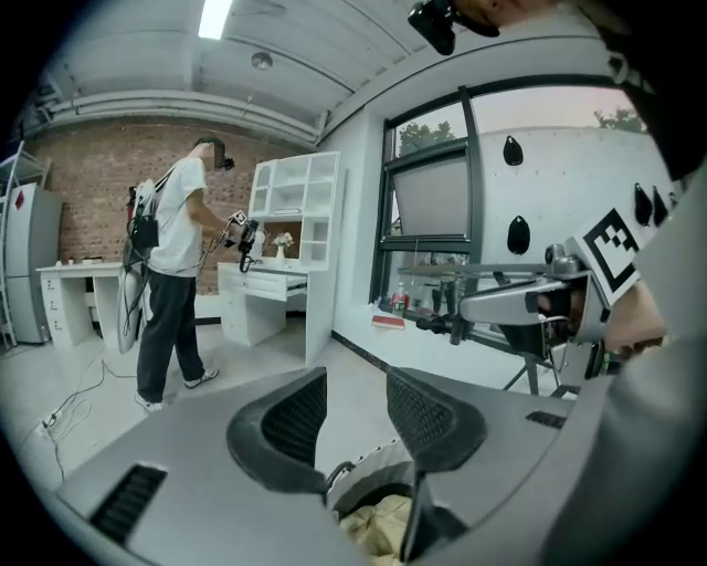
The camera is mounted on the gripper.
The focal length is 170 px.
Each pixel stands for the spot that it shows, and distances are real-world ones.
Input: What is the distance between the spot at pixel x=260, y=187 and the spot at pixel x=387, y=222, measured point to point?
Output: approx. 141.0 cm
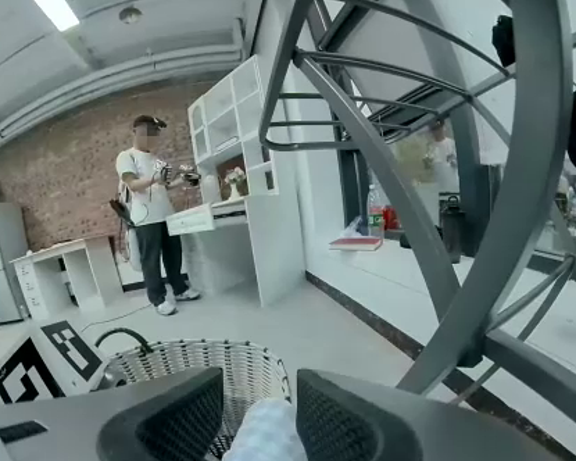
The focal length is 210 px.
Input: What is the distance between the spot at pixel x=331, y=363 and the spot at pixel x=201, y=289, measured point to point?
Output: approx. 139.9 cm
